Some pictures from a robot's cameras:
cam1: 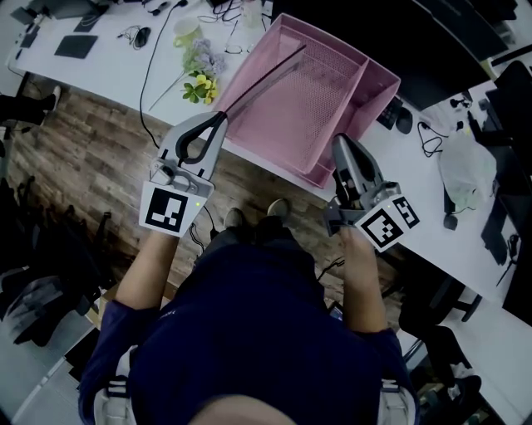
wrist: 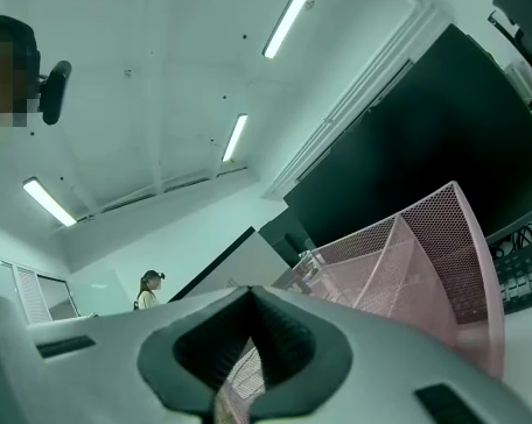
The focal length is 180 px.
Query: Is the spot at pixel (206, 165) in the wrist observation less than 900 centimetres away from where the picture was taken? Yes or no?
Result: Yes.
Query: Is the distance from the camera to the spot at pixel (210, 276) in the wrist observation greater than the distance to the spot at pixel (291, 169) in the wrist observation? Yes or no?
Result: No.
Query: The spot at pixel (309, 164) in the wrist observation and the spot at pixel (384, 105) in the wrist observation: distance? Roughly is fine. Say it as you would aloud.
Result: Three hundred seventy-seven centimetres.
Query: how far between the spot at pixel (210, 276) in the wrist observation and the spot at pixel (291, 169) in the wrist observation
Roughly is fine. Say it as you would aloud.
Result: Three hundred sixty-seven centimetres.
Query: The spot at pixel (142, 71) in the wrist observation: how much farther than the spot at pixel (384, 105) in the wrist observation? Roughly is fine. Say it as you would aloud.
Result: One hundred sixteen centimetres.
